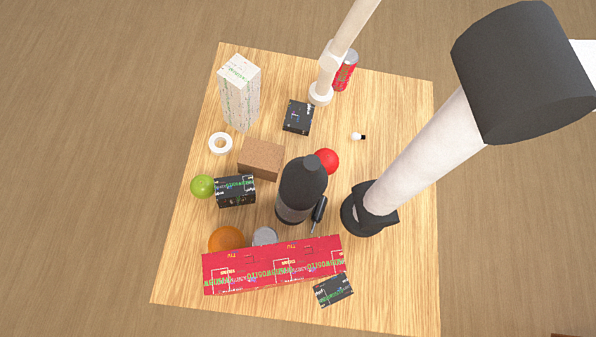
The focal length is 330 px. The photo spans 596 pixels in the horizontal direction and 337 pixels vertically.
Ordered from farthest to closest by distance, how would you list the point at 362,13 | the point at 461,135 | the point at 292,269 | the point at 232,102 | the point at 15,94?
the point at 15,94 → the point at 232,102 → the point at 362,13 → the point at 292,269 → the point at 461,135

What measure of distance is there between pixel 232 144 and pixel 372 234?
0.42 meters

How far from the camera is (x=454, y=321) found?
141.5cm

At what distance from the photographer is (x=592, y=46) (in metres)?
0.30

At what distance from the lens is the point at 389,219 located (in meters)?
0.71

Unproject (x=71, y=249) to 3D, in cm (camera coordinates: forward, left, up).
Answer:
(132.8, 90.0, -32.2)

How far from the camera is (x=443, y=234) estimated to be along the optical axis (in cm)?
154.7

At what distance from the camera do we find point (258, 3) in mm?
1904

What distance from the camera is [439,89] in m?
1.85

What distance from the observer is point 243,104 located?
76.4 cm

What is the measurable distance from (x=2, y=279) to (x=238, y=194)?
116.4 centimetres

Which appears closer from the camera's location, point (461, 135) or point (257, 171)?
point (461, 135)

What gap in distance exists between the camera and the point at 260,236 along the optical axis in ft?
2.21

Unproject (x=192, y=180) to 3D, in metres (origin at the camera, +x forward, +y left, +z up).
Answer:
(0.785, 0.246, -0.029)

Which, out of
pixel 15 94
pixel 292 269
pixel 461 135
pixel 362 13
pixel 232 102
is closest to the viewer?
pixel 461 135

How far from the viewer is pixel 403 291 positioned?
80.1cm

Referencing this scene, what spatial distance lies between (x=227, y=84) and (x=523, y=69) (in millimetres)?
569

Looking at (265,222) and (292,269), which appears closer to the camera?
(292,269)

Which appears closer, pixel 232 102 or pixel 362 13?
pixel 362 13

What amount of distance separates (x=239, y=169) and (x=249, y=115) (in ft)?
0.46

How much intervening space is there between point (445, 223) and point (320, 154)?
3.327 feet

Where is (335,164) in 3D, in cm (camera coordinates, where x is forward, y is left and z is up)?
(83.5, -9.4, 1.0)

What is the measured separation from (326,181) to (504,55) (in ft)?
1.24
